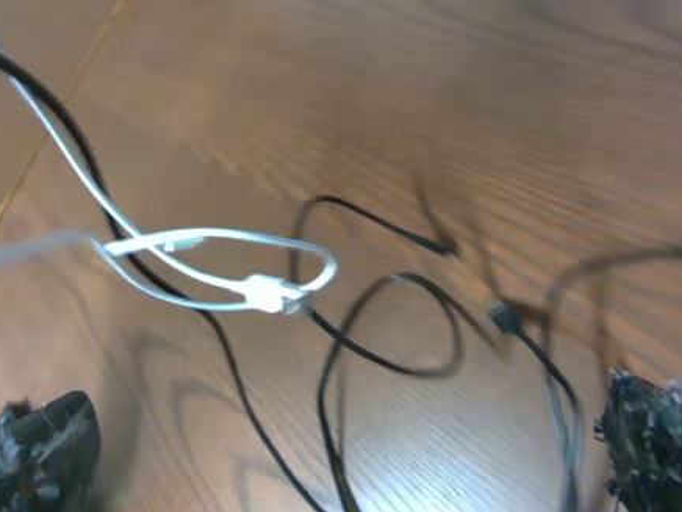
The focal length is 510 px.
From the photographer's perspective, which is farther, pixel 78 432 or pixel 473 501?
pixel 473 501

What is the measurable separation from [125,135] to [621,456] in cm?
74.4

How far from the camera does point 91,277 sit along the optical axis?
647mm

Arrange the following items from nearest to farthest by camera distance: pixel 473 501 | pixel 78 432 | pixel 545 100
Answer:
pixel 78 432 → pixel 473 501 → pixel 545 100

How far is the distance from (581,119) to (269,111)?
0.320 meters

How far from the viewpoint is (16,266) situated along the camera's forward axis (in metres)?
0.772

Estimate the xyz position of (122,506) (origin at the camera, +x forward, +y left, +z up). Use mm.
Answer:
(495, 215, -247)

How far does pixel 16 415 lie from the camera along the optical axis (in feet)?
2.047

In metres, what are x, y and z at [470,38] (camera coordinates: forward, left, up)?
(0.438, -0.111, 0.188)

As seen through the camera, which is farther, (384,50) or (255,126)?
(255,126)

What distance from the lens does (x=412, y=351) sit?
14.94 inches

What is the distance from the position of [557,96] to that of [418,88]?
12.2cm

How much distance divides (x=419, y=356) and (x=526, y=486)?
10.8cm

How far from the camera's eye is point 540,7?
16.12 inches

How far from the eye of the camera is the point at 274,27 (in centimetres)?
59.7

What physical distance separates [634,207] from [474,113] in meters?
0.145

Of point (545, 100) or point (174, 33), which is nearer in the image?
point (545, 100)

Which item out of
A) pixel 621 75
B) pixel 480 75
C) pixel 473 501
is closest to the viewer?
pixel 473 501

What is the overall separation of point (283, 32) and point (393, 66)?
17.7cm

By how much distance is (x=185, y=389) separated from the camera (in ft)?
1.627

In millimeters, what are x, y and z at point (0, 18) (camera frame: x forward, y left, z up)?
(760, 519, 363)

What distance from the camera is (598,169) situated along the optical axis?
34.6 centimetres

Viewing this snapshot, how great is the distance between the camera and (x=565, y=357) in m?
0.322
